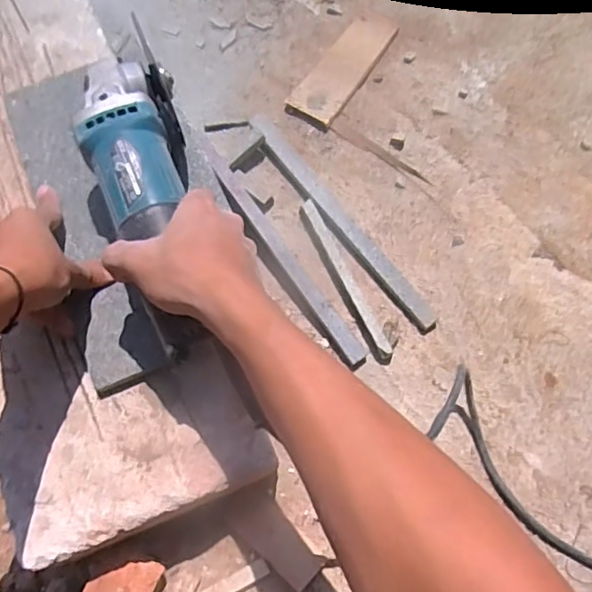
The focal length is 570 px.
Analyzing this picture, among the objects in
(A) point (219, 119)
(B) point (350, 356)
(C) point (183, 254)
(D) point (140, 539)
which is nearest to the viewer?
(C) point (183, 254)

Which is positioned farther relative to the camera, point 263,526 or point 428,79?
point 428,79

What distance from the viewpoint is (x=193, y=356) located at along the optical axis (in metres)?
0.446

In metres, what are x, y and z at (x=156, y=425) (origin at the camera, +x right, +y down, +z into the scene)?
(-0.108, 0.100, 0.437)

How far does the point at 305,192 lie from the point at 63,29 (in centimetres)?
28.9

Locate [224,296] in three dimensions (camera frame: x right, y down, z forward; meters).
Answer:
(-0.040, 0.000, 0.323)

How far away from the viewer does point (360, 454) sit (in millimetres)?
257

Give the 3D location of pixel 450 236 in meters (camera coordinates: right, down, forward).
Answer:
(0.163, -0.063, 0.595)

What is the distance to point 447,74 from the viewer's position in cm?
66.5

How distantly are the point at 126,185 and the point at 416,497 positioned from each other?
0.286 meters

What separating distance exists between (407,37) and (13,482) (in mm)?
621

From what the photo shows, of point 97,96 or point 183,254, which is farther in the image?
point 97,96

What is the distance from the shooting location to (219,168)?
0.593 metres

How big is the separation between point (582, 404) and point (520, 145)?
288 mm

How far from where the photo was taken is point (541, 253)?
58.5cm

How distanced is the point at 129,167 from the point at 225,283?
0.136 metres

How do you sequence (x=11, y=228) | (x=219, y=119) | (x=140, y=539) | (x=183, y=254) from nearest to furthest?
(x=183, y=254), (x=11, y=228), (x=140, y=539), (x=219, y=119)

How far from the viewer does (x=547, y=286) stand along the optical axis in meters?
0.571

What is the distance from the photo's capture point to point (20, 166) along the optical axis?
1.693 ft

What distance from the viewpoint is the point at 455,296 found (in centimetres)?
57.0

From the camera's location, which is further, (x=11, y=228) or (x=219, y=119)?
(x=219, y=119)

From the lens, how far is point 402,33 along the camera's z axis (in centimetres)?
68.5

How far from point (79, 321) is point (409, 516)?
1.041 feet
